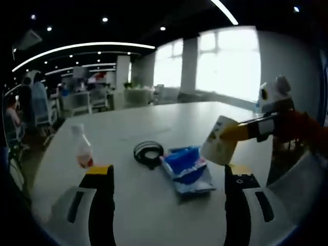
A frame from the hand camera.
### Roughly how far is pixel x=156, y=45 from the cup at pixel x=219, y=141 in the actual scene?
489.8 centimeters

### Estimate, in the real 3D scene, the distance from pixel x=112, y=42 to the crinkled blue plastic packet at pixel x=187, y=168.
418.8 centimeters

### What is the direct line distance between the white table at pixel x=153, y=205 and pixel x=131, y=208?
5.2 centimeters

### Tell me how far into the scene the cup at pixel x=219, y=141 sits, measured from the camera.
16.8 centimeters

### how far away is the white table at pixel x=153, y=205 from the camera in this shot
19.8 centimeters

